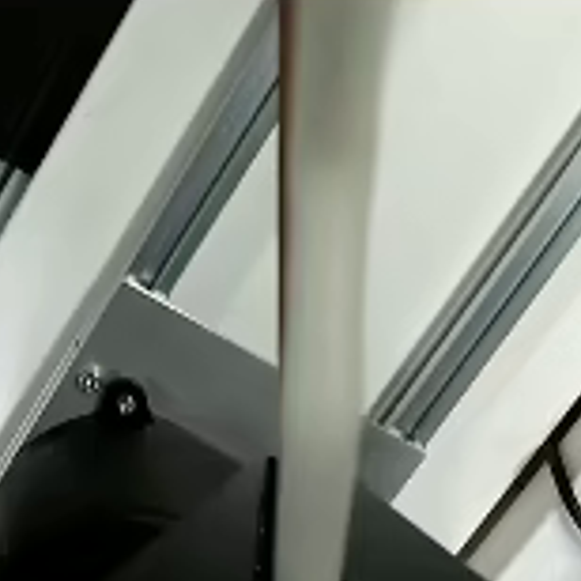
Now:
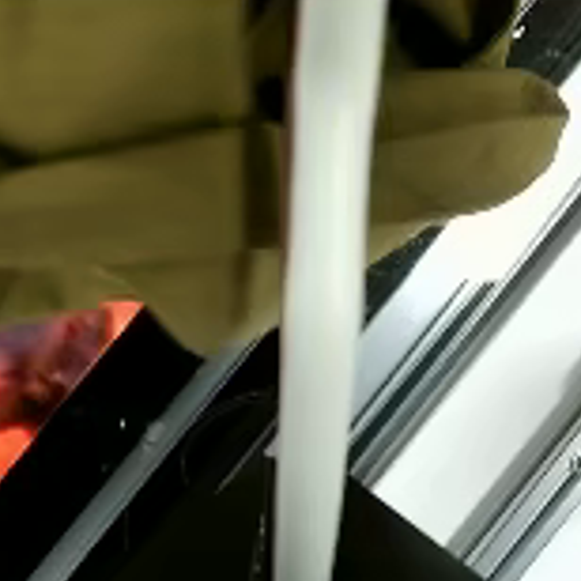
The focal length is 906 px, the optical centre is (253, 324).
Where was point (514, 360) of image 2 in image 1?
out of view
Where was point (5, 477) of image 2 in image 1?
out of view
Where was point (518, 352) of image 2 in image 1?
out of view
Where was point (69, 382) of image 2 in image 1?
out of view
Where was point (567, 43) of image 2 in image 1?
out of view
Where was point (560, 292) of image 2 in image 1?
out of view
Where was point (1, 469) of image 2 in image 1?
out of view
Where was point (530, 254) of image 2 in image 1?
out of view
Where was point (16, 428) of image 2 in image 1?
out of view
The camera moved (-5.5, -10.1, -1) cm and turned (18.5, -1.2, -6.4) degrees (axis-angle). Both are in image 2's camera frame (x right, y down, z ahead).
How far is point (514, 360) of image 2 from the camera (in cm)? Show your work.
Same point in image 1: out of view, so can't triangulate
Estimated depth ≈ 36.6 cm
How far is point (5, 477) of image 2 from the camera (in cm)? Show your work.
Same point in image 1: out of view, so can't triangulate
Estimated depth ≈ 35.5 cm
